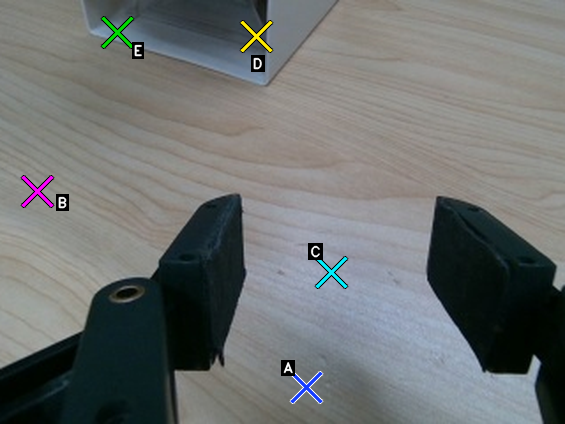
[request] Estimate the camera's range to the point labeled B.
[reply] 18.9cm
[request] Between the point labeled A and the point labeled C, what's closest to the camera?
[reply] The point labeled A
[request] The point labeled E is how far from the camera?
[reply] 26.5cm
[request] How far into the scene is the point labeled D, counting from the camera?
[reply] 25.6cm
